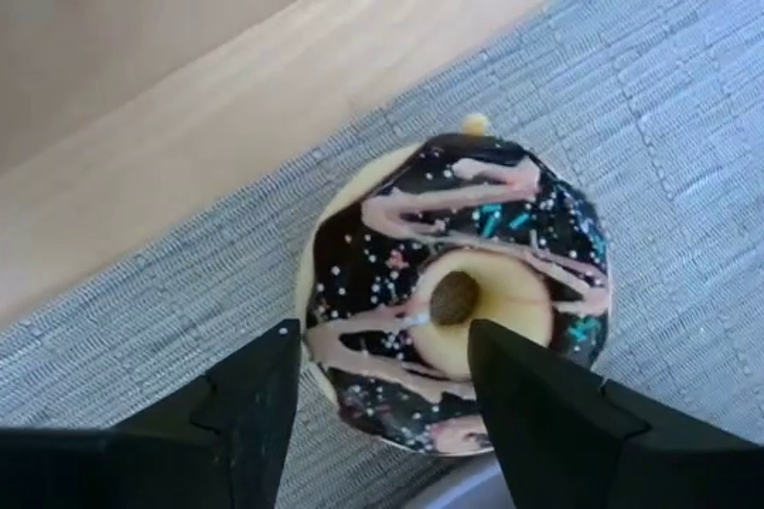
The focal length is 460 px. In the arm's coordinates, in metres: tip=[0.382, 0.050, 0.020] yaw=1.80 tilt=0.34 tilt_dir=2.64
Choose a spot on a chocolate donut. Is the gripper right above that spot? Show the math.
Chocolate donut: pixel (453, 289)
Going straight down, the gripper lands at: (371, 338)
Offset right in the picture ≈ 0.023 m
Offset up in the picture ≈ 0.010 m
Picture right, in the arm's axes = (cos(yaw), sin(yaw)) = (cos(1.80), sin(1.80)) = (-0.227, 0.974)
Picture up, in the arm's axes = (-sin(yaw), cos(yaw)) = (-0.974, -0.227)
Move = offset right · picture right + offset up · picture up = 0.023 · (-0.227, 0.974) + 0.010 · (-0.974, -0.227) = (-0.015, 0.020) m
Goal = tip + move = (0.382, 0.050) + (-0.015, 0.020) = (0.367, 0.070) m
Length of the move = √((-0.015)² + 0.020²) = 0.025 m
Lined up (within 0.02 m)? 0.025 ≥ 0.02, so no
